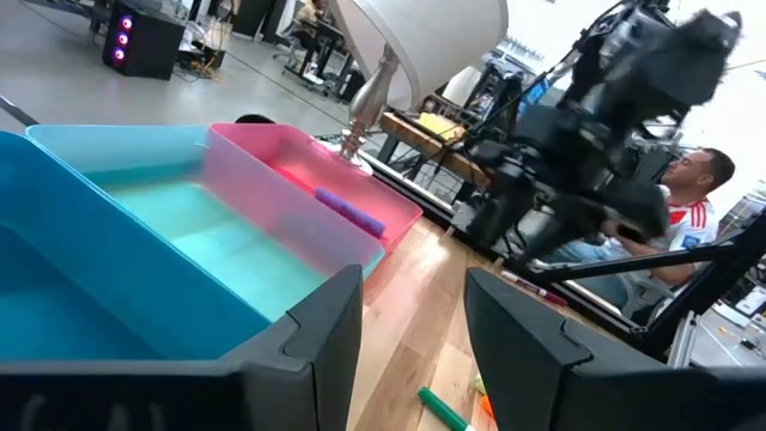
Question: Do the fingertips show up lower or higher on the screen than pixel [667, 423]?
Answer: higher

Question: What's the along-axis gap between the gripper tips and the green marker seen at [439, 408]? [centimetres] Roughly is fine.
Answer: 15 cm

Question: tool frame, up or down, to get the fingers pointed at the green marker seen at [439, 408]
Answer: down

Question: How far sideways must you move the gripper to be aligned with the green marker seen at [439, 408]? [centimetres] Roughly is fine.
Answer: right 3 cm

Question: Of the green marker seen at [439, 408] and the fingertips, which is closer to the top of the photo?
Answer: the fingertips

